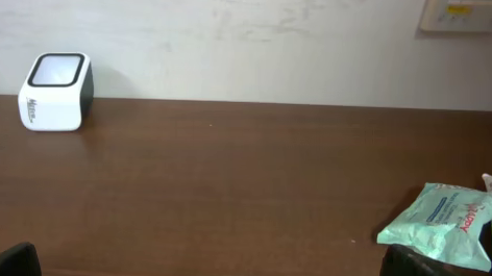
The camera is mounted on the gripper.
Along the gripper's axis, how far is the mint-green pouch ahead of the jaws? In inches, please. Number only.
6.7
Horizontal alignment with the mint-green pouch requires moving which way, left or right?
right
